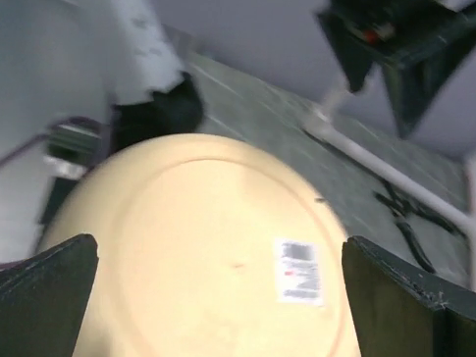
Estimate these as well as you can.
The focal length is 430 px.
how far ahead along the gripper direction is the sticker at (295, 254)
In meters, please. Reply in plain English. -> Only counting the approach direction, the sticker at (295, 254) is forward of the fingertip plane by 0.060 m.
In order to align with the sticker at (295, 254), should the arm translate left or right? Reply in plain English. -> To grasp the sticker at (295, 254), the jaws have to slide right.
